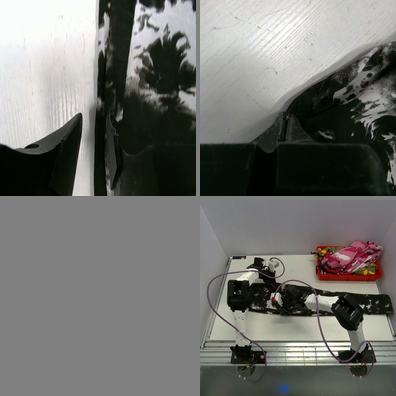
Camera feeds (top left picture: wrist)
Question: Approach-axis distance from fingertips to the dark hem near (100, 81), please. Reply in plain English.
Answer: Looking down the gripper's axis, the fingertips are behind the dark hem near (100, 81) by 37 mm.

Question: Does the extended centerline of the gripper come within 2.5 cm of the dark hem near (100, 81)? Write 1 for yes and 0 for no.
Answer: 1

